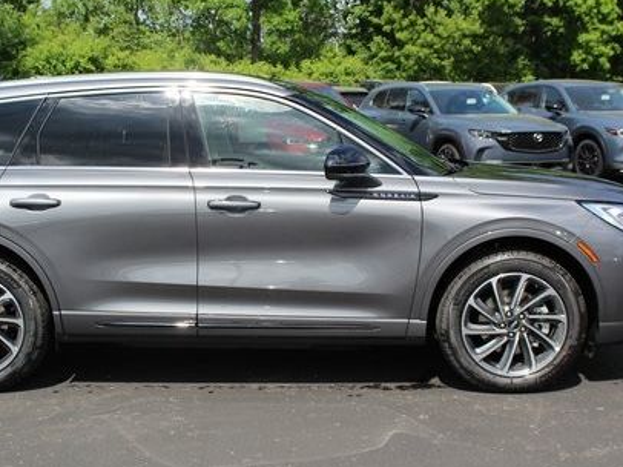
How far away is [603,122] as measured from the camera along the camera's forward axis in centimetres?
1676

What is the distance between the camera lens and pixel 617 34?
137 ft

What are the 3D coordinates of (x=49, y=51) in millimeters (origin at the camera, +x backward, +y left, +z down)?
(-36995, 9273, -6450)

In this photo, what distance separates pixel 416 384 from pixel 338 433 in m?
0.94

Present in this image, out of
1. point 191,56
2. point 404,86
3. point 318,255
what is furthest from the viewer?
point 191,56

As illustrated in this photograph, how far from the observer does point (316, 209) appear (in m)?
5.51

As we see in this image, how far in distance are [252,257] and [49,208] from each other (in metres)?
1.11

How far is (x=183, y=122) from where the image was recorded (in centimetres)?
568

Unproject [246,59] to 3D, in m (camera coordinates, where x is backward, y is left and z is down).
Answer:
(-47.68, 2.96, -7.88)

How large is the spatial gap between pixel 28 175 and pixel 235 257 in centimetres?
121

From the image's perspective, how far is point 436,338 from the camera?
18.6 ft

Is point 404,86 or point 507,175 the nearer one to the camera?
point 507,175

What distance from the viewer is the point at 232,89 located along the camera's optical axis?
570 cm

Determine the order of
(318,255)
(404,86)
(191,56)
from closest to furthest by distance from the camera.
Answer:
(318,255) < (404,86) < (191,56)

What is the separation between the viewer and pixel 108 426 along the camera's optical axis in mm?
5059

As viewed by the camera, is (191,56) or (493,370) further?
(191,56)

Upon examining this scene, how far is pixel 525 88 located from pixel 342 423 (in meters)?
14.7

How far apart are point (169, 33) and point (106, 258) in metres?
63.0

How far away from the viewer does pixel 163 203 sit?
550cm

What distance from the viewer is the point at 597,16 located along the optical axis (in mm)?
41360

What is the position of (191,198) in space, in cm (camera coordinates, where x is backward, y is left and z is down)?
(-550, 63, -18)

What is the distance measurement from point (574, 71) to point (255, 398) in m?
39.2

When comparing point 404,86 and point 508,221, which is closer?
point 508,221
